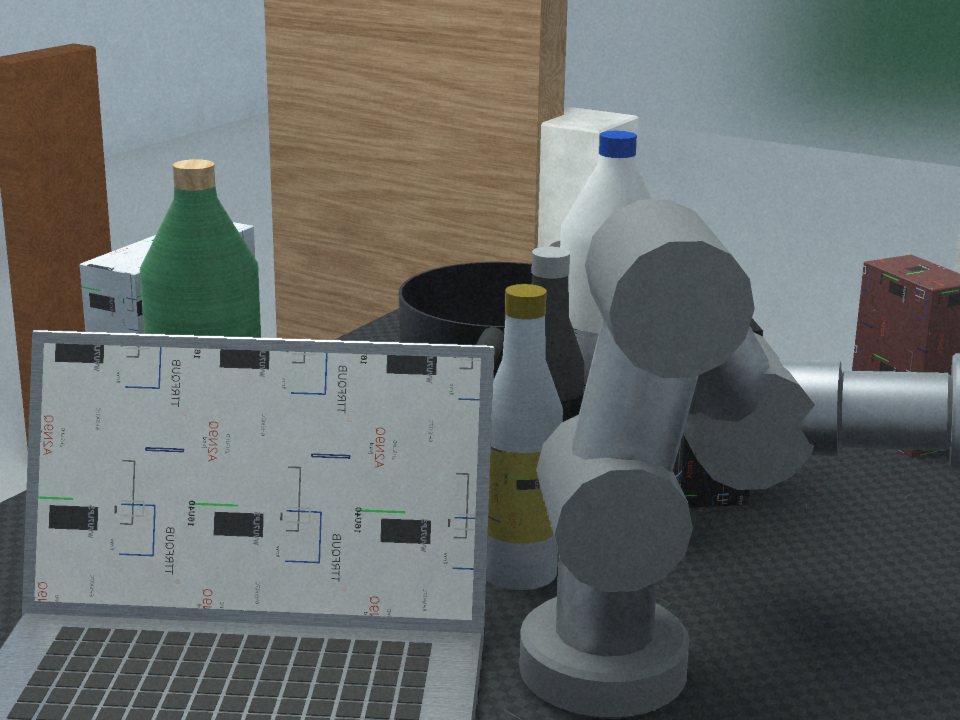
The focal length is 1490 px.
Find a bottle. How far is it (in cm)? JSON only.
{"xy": [519, 448], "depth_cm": 109.9}
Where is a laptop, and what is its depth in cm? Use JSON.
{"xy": [252, 530], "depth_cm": 106.9}
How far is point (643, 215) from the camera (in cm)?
93.6
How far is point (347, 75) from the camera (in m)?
2.676
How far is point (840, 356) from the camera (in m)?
3.651
